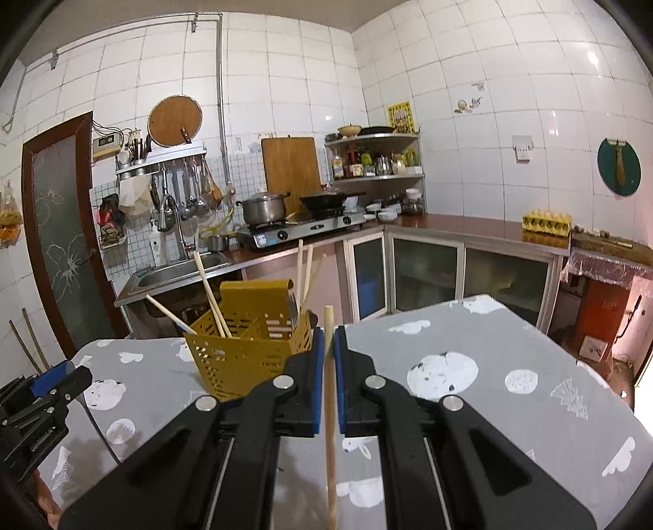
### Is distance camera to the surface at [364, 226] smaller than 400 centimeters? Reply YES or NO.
YES

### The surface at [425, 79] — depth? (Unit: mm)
1434 millimeters

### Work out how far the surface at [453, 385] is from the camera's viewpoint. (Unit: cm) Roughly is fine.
29 centimeters

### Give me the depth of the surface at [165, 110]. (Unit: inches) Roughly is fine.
44 inches

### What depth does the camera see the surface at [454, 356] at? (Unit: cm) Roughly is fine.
35 centimeters

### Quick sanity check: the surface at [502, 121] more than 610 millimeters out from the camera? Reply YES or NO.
YES

